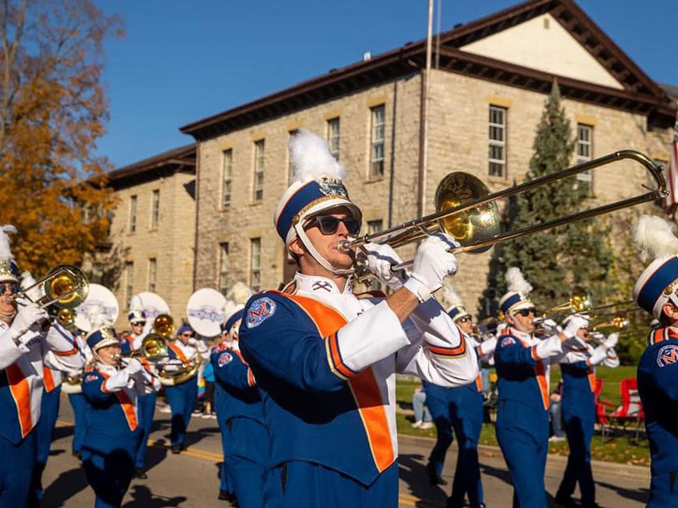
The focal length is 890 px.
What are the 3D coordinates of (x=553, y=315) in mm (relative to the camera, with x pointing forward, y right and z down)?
(10213, 2472, 715)

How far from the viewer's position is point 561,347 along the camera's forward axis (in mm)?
7958

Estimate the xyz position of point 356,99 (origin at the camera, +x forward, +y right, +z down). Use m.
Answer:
(27.96, 0.56, -4.87)

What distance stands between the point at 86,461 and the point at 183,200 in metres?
31.4

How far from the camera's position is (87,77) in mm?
34561

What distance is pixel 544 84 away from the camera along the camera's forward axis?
1078 inches

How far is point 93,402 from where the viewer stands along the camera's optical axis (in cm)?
766

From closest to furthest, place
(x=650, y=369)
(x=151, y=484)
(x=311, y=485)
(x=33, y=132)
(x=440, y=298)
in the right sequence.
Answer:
1. (x=311, y=485)
2. (x=650, y=369)
3. (x=151, y=484)
4. (x=440, y=298)
5. (x=33, y=132)

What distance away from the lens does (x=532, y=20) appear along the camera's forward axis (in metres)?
27.8

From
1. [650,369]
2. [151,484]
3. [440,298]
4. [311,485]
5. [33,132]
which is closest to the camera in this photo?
[311,485]

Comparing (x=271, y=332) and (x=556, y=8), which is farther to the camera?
(x=556, y=8)

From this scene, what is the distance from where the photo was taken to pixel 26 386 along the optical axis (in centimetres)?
617

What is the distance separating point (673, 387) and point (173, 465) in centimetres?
988

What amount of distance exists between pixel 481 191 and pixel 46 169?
3095 cm

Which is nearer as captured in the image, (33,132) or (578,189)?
(578,189)

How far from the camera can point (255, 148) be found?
32.9 metres

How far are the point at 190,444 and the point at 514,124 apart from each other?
15622 millimetres

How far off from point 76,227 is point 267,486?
29.9 m

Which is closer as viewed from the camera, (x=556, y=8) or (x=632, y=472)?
(x=632, y=472)

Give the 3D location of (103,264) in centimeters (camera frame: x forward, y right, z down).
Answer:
(4262, -1123, 50)

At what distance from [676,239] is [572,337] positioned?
2.88 metres

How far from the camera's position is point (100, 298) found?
15268 mm

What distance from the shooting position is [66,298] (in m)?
7.09
